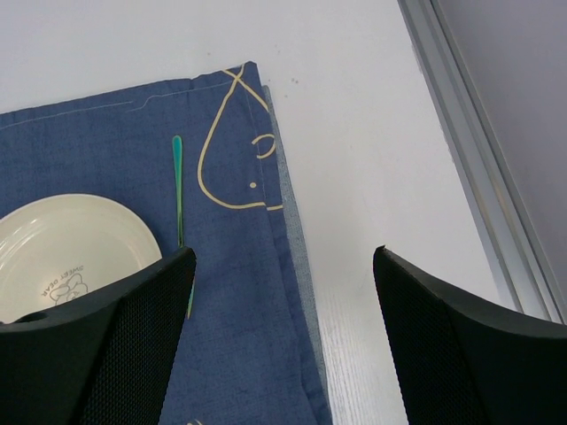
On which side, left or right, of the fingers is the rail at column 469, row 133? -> right
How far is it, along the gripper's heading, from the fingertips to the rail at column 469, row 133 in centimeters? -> 29.9
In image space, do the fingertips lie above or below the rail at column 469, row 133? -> below
